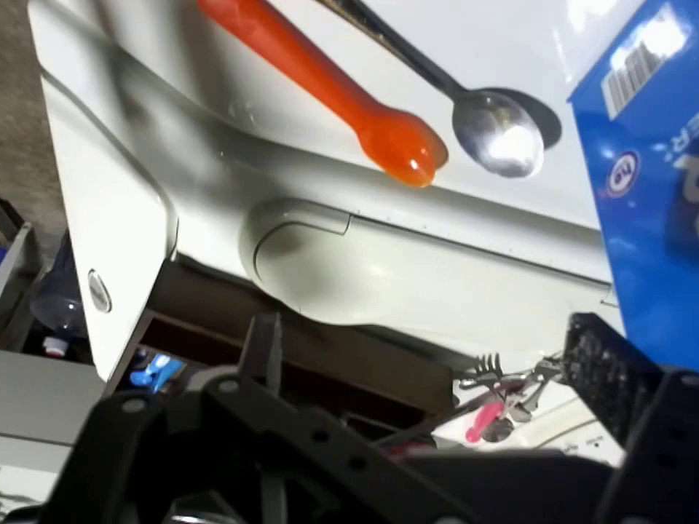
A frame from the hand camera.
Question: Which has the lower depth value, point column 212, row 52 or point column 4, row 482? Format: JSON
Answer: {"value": "point column 212, row 52"}

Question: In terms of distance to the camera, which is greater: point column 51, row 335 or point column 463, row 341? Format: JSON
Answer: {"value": "point column 51, row 335"}

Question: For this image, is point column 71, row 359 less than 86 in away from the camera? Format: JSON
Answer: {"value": true}

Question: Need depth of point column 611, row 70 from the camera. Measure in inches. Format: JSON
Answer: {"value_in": 9.7}

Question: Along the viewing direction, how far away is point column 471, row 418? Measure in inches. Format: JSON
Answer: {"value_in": 25.1}

